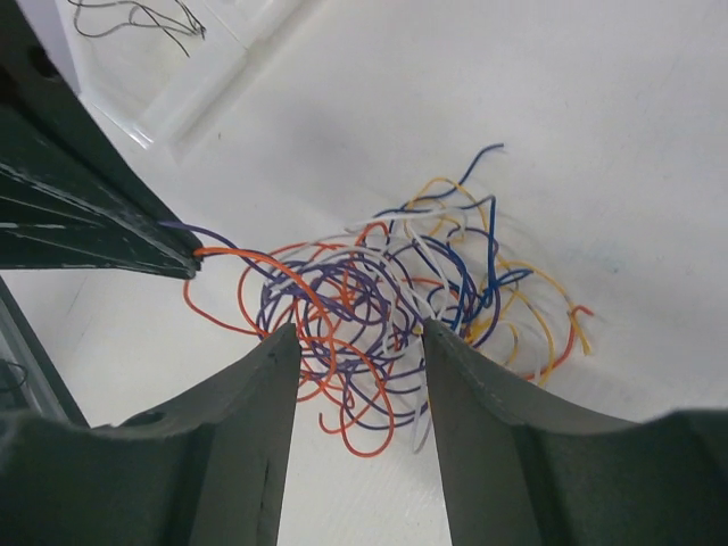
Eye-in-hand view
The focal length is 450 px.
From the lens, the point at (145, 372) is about 0.364m away.
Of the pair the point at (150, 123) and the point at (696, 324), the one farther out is the point at (150, 123).
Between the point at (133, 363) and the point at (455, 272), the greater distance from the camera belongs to the point at (133, 363).
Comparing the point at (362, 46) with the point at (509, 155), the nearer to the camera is the point at (509, 155).
